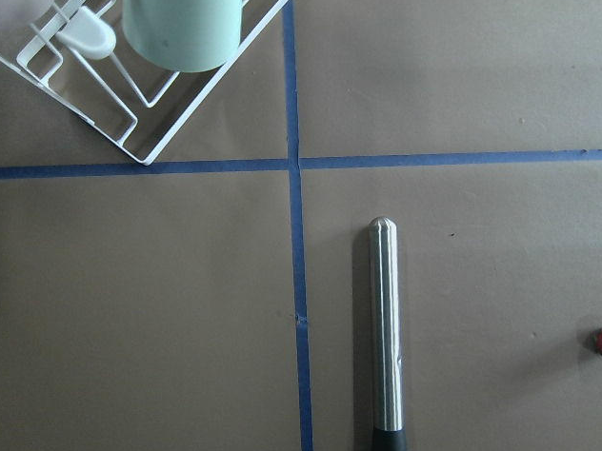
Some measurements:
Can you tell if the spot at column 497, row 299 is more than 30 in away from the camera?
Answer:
nope
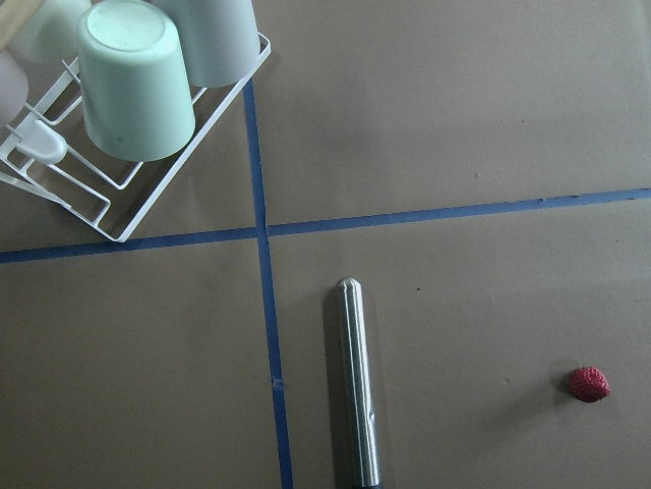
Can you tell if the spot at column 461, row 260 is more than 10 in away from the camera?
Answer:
yep
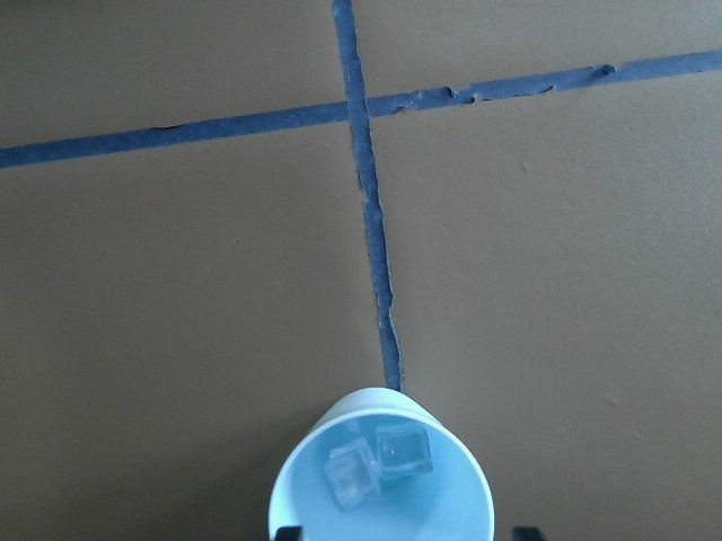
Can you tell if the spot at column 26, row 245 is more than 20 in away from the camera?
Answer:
nope
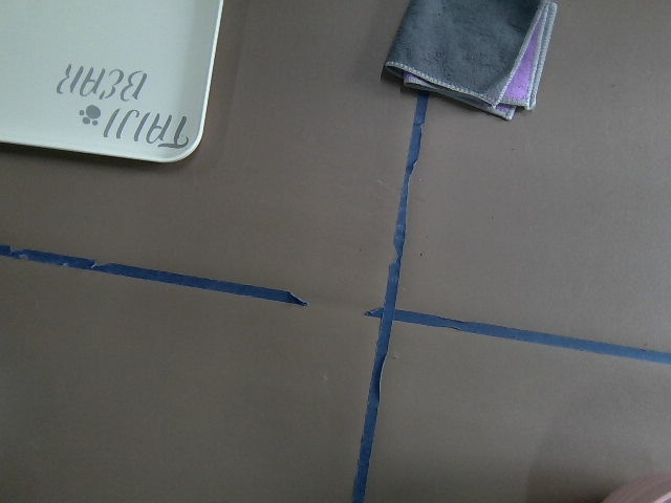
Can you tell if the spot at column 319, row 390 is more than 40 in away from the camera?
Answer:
nope
